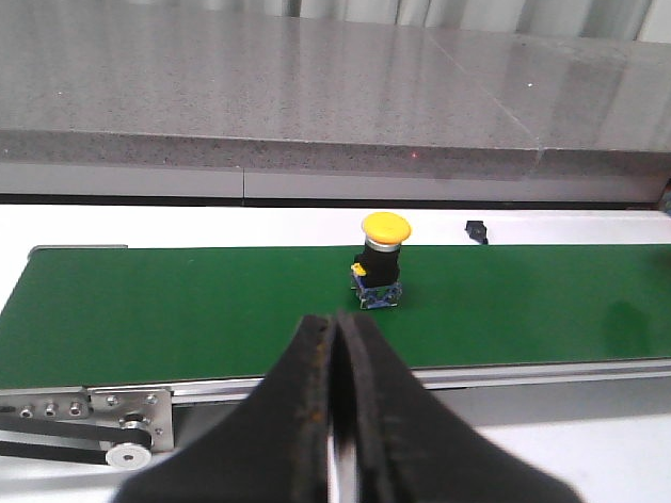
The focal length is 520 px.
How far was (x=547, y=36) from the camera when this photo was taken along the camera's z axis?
1.19m

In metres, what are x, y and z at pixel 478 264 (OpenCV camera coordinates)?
(0.131, 0.012, 0.482)

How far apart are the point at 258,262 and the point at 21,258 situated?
0.26 meters

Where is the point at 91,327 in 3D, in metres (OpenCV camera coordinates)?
(-0.177, 0.055, 0.383)

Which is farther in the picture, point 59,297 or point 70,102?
point 70,102

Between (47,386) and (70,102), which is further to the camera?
(70,102)

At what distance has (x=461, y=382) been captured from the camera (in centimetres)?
38.9

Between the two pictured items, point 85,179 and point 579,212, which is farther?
point 579,212

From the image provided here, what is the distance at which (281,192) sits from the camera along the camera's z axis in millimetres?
661

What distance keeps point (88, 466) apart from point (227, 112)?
1.417 ft

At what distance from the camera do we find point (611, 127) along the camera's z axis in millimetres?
725

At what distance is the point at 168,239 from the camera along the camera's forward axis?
1.928 ft

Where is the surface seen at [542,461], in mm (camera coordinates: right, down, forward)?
(156, 159, 406)

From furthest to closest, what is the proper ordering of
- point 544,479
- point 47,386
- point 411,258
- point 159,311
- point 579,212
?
1. point 579,212
2. point 411,258
3. point 159,311
4. point 47,386
5. point 544,479

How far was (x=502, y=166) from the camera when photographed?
0.66 m

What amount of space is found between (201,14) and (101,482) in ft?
3.13

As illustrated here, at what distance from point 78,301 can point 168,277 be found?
0.221ft

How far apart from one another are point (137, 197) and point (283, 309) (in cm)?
32.4

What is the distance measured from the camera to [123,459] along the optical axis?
34.8cm

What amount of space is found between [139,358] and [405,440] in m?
0.34

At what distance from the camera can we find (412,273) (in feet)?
1.53

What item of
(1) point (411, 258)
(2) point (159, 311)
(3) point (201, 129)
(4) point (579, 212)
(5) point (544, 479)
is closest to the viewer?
(5) point (544, 479)

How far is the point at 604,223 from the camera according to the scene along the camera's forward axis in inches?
27.35
